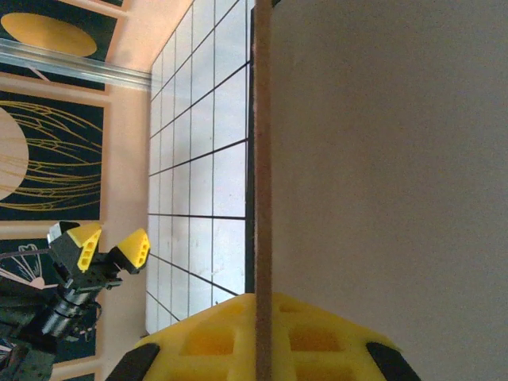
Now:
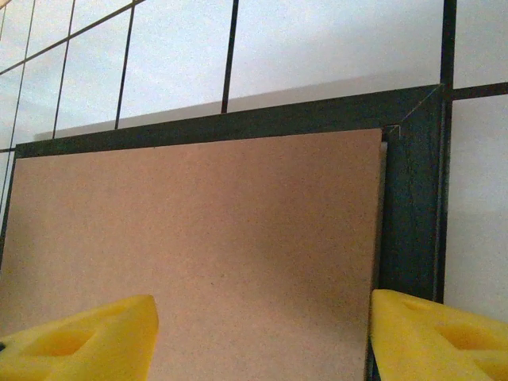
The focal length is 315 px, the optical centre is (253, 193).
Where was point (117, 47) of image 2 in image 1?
[241, 17]
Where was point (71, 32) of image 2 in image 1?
[215, 23]
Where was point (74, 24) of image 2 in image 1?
[216, 18]
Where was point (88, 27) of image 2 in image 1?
[224, 16]
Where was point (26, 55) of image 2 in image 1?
[192, 50]
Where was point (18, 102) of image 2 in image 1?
[191, 78]
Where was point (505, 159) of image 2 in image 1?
out of view
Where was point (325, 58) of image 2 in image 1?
out of view
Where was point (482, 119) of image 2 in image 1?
out of view
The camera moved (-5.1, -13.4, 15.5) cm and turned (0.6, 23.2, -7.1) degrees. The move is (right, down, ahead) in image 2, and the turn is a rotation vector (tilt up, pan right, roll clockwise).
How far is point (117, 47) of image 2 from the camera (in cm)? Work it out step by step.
Same point in image 1: (241, 17)
Lens distortion: small
Without the rotation = (241, 17) rotated by (-0.6, -23.2, 7.1) degrees = (129, -3)
Disparity in y = -3 - 47 = -50 px
Pixels from centre = -3 - 193 = -196 px
Depth = (focal length * move down - pixels from centre * move ahead) / disparity = (315 * (-13.4) - (-196) * 15.5) / (-50) = (-4221 - (-3038)) / (-50) = -1183 / (-50) = 23.7 cm
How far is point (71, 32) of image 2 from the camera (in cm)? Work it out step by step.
Same point in image 1: (215, 23)
Lens distortion: small
Without the rotation = (215, 23) rotated by (-0.6, -23.2, 7.1) degrees = (97, -7)
Disparity in y = -7 - 32 = -39 px
Pixels from centre = -7 - 193 = -200 px
Depth = (focal length * move down - pixels from centre * move ahead) / disparity = (315 * (-13.4) - (-200) * 15.5) / (-39) = (-4221 - (-3100)) / (-39) = -1121 / (-39) = 28.7 cm
